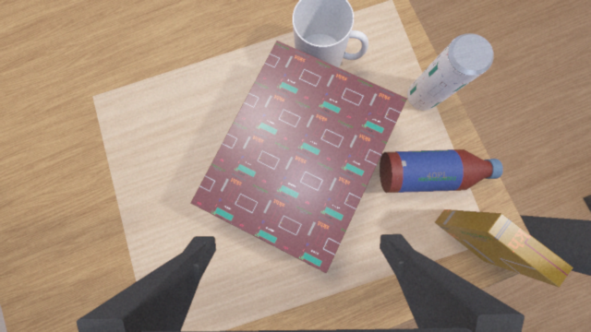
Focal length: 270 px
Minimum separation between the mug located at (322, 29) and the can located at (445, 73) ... 8.8cm
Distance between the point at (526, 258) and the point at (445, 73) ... 23.1cm
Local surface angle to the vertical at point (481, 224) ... 0°
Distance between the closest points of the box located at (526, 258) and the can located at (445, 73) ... 16.2cm
